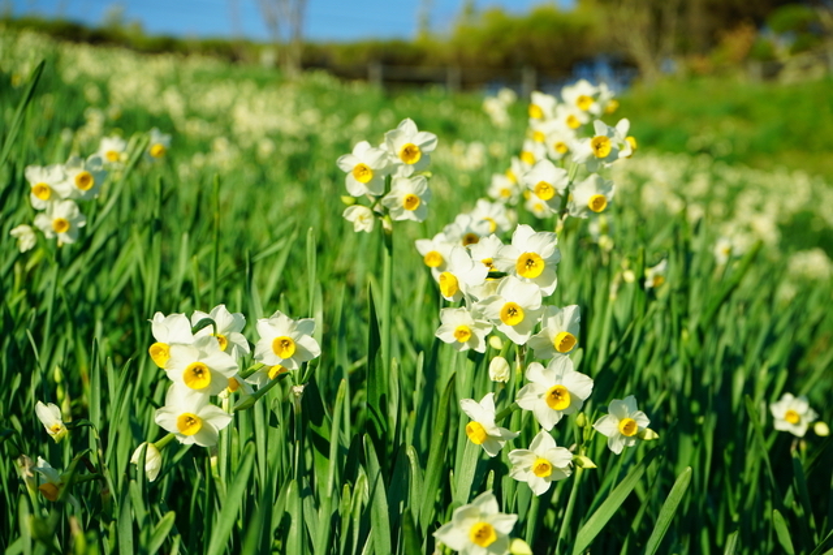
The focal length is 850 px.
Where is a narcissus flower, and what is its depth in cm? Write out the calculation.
Position in the image: (553, 391)
Edge pixels: (522, 408), (583, 374)
Apparent size = sqrt((583 - 522)^2 + (408 - 374)^2) = 70 px
Real size: about 3.5 cm
Depth = focal length * real size / apparent size = 850 * 3.5 / 70 = 42.5 cm
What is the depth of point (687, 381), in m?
0.614
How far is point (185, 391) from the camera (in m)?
0.392
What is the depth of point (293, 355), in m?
0.419
